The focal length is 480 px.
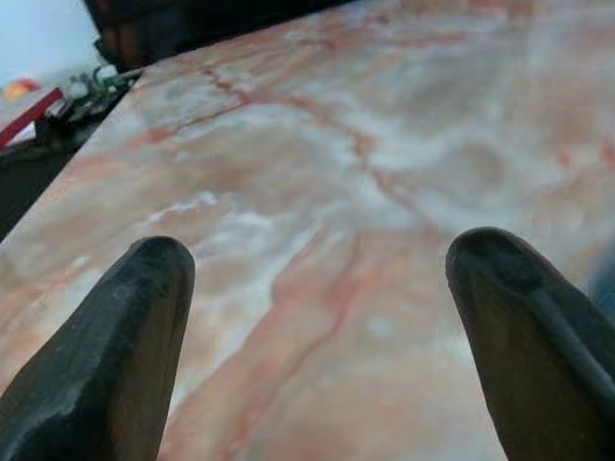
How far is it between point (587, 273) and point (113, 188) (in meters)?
0.36

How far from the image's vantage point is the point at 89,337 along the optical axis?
6.3 cm

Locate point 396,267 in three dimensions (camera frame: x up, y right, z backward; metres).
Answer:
(-0.019, 0.044, -0.234)

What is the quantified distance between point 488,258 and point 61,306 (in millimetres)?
269

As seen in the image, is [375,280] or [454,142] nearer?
[375,280]

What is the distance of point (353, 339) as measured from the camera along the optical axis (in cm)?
20.5

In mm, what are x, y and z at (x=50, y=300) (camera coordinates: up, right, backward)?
(-44, -162, -290)

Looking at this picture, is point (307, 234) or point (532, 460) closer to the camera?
point (532, 460)

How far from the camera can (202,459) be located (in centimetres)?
17.7

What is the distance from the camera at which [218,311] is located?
24.2 cm

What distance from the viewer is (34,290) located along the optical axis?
1.005 ft

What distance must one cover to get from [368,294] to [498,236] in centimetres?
13.4

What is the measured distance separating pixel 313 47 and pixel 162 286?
56.5cm

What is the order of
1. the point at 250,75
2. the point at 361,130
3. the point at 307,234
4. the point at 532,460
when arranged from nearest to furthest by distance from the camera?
the point at 532,460 → the point at 307,234 → the point at 361,130 → the point at 250,75

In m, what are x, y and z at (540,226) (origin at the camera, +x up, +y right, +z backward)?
(0.002, 0.113, -0.229)

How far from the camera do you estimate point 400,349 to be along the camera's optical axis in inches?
7.65

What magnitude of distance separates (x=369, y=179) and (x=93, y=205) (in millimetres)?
236

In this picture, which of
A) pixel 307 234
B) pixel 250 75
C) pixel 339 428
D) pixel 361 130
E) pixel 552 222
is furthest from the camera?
pixel 250 75

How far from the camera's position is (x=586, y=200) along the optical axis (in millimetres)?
236

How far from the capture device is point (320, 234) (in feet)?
0.89

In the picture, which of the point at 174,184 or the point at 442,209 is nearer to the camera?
the point at 442,209

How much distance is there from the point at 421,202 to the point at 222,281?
121 millimetres

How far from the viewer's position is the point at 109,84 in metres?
1.28
